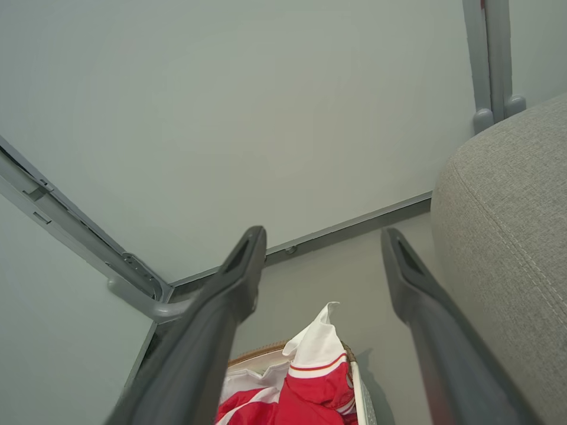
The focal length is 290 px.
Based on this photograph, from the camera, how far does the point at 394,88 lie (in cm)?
54.5

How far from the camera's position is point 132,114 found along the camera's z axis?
612mm

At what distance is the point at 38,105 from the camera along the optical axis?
0.607m

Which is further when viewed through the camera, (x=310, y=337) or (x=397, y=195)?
(x=397, y=195)

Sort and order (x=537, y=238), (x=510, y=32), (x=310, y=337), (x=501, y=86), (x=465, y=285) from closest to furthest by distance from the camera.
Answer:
(x=537, y=238)
(x=465, y=285)
(x=310, y=337)
(x=510, y=32)
(x=501, y=86)

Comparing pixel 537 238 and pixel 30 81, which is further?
pixel 30 81

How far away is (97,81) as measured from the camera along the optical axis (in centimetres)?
57.6

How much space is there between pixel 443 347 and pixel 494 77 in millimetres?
657

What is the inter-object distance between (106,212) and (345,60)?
0.675 m

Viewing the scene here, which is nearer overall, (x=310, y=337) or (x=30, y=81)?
(x=310, y=337)

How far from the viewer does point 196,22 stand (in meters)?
0.505

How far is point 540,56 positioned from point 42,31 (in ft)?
2.983

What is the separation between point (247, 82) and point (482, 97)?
1.536 feet

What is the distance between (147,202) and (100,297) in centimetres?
24.3

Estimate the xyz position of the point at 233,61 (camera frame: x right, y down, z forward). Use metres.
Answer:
(-0.092, -0.278, 0.540)

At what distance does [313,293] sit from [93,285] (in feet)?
1.681

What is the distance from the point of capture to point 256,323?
2.426ft

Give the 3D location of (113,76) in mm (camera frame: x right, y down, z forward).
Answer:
(-319, -257, 567)

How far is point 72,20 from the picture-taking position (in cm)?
50.9

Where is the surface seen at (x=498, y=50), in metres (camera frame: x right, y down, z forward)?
(0.400, -0.303, 0.488)

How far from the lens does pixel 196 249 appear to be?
83.1 cm

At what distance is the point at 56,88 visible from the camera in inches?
23.02

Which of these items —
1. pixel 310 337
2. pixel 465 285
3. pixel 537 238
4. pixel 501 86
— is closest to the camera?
pixel 537 238
